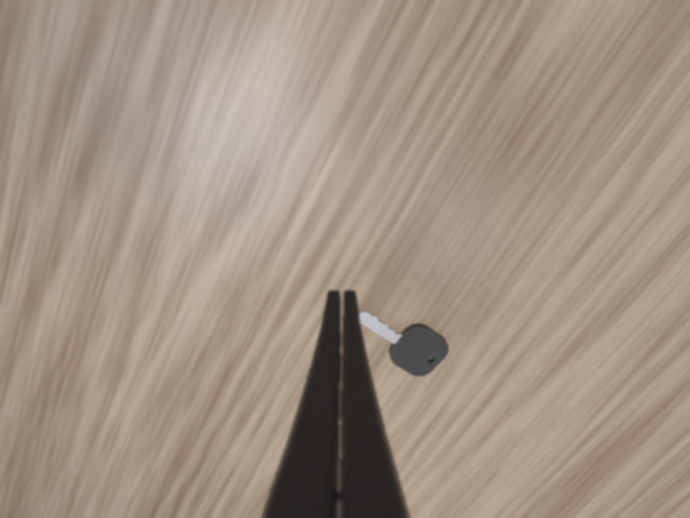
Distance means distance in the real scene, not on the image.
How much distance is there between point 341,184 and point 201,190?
0.207ft

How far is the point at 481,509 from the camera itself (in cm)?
23.3

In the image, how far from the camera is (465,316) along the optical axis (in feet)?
0.598

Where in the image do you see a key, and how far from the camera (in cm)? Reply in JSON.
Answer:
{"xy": [410, 344], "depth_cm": 18.4}

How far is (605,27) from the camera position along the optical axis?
0.455 feet

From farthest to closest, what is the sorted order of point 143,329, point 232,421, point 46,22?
point 232,421 → point 143,329 → point 46,22

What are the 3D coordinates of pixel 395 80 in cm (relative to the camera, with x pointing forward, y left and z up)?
(14.4, -2.1, 7.3)

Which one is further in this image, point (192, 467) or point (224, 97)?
point (192, 467)

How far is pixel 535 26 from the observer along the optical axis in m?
0.138

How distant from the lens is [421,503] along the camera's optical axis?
0.230 m

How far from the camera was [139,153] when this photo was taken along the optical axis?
5.96 inches

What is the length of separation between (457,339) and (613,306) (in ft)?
0.268

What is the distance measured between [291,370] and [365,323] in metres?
0.050

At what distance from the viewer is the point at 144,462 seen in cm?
21.2

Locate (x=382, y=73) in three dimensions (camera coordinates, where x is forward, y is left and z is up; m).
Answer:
(0.143, -0.015, 0.076)

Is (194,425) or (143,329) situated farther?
(194,425)

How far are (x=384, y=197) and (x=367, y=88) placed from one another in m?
0.046

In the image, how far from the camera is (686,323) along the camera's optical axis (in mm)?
186
